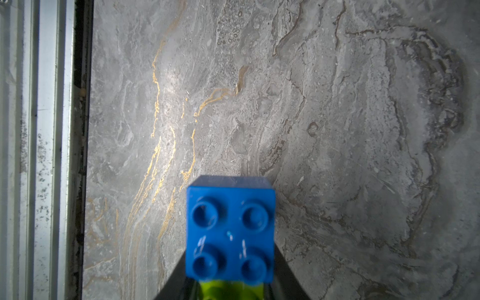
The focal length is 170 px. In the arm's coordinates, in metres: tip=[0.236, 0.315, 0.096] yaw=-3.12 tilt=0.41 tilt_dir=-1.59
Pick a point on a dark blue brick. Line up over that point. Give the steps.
Dark blue brick: at (231, 228)
Going straight down, the gripper lands at: (233, 242)
Offset right in the picture: about -0.001 m
Offset up in the picture: about 0.025 m
Picture right, in the arm's axes = (cos(yaw), sin(yaw)) = (cos(-3.12), sin(-3.12)) = (-1.000, -0.022)
Picture up, in the arm's axes = (-sin(yaw), cos(yaw)) = (0.022, -1.000)
Move = offset right * picture right + offset up * picture up = -0.001 * (-1.000, -0.022) + 0.025 * (0.022, -1.000) = (0.002, -0.025) m
Goal = tip + move = (0.236, 0.315) + (0.002, -0.025) = (0.238, 0.290) m
Length of the move = sqrt(0.002^2 + (-0.025)^2) = 0.025 m
Lined up before the move (within 0.02 m)? 0.025 >= 0.02, so no
